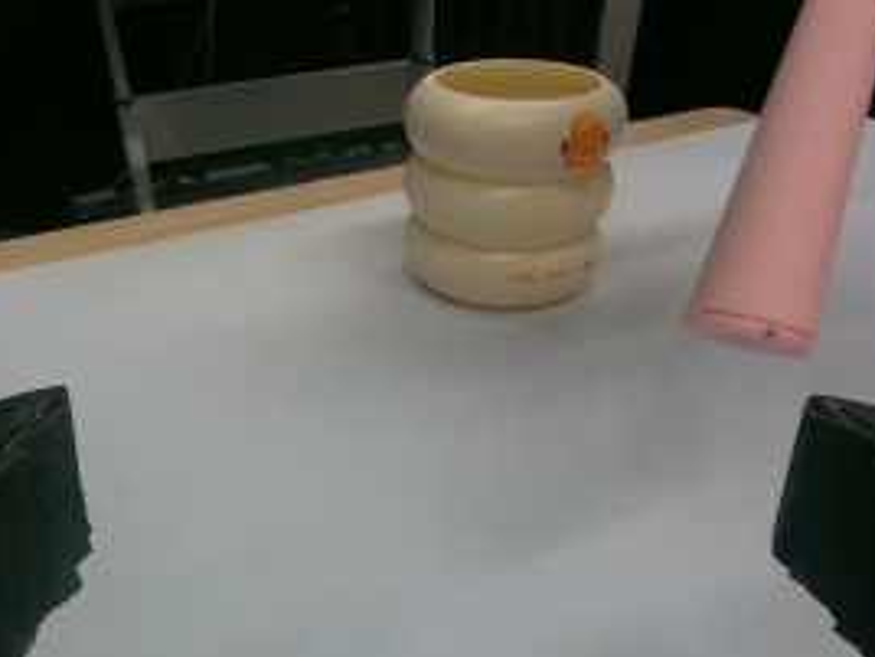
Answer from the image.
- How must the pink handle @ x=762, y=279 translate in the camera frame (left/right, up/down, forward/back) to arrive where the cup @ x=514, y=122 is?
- Left 3.2cm; up 8.8cm; forward 13.1cm.
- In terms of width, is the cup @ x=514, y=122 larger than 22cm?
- No.
